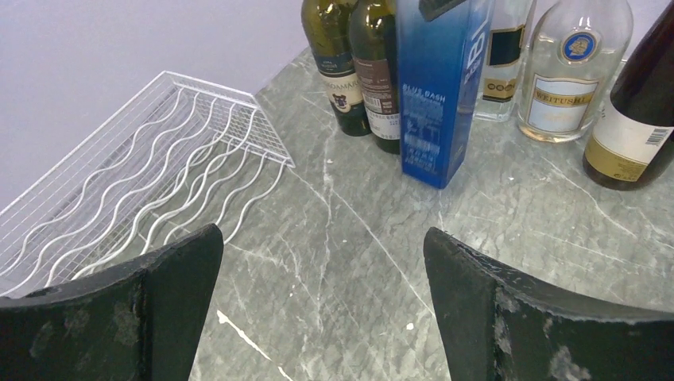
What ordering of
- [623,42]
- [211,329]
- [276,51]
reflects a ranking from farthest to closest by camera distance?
[276,51]
[211,329]
[623,42]

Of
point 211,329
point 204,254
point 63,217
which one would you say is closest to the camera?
point 204,254

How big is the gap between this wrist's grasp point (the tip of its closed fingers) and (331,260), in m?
0.29

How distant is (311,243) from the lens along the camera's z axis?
45.0cm

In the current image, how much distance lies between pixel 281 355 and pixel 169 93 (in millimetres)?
417

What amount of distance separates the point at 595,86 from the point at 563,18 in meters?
0.08

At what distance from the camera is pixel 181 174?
59.0 centimetres

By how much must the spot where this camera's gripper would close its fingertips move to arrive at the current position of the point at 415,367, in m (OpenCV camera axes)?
(0.084, 0.155, 0.187)

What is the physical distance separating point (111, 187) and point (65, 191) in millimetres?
54

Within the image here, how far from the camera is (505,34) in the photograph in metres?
0.38

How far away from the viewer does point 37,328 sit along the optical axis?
0.06 meters

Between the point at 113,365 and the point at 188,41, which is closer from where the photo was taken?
the point at 113,365

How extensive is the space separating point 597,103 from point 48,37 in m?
0.66

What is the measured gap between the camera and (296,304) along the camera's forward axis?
0.41m

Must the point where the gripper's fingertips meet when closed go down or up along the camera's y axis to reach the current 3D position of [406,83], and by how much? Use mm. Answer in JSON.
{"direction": "up", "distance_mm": 123}

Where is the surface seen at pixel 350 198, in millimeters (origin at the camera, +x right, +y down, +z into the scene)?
(19, 7, 476)

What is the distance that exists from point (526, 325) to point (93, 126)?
59.0cm

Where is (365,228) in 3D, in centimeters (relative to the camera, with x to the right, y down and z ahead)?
(3.7, 4.6, 44.2)

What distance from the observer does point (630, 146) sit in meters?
0.33

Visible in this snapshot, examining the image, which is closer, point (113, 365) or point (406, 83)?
point (113, 365)

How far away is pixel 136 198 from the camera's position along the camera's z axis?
54.4cm

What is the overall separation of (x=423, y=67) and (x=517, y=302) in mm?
264

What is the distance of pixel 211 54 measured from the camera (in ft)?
1.92

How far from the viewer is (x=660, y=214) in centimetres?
35.7

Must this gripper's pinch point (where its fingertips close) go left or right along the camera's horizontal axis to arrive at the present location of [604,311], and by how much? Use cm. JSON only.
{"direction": "right", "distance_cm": 5.5}

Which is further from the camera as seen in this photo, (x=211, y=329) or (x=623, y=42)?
(x=211, y=329)

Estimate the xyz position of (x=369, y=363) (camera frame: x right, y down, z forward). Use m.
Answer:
(0.034, 0.175, 0.349)
